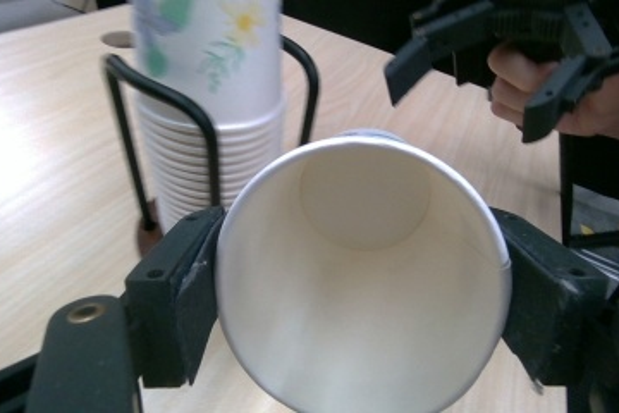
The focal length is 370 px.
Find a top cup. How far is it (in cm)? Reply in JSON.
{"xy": [208, 40], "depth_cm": 13.9}
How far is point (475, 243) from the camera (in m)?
0.080
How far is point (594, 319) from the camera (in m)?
0.058
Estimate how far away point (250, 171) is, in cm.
18.5
